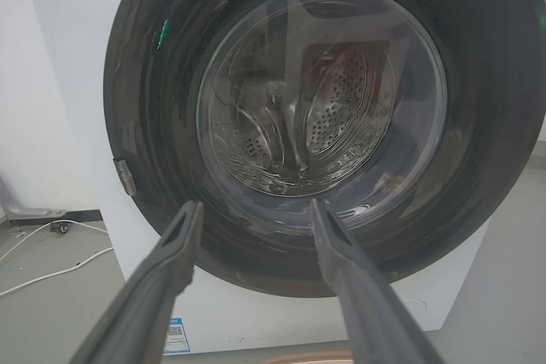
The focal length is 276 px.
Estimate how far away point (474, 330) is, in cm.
60.3
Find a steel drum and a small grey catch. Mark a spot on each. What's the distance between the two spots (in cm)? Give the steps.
Steel drum: pixel (319, 109), depth ≈ 39.4 cm
Small grey catch: pixel (125, 176), depth ≈ 32.7 cm
Gap across the image ≈ 26.6 cm
Depth gap = 39.4 − 32.7 = 6.7 cm
Distance = √(gap across the image² + depth gap²) = √(26.6² + 6.7²) = 27.4 cm
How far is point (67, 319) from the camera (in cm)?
68.2
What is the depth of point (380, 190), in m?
0.414
